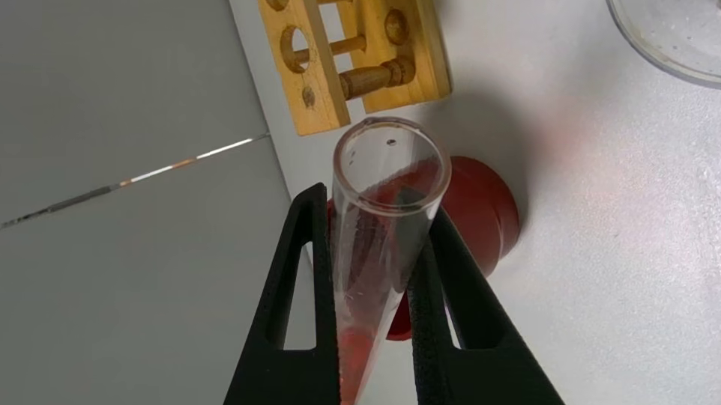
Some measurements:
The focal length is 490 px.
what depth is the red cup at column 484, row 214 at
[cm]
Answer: 26.1 cm.
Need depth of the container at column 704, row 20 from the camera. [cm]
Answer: 18.8 cm.
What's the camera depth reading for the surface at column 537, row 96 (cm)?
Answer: 25.0 cm.
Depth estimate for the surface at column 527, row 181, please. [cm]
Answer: 27.2 cm.
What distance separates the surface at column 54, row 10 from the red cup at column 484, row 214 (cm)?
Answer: 33.8 cm.
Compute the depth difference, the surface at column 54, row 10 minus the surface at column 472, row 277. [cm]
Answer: 24.6 cm.
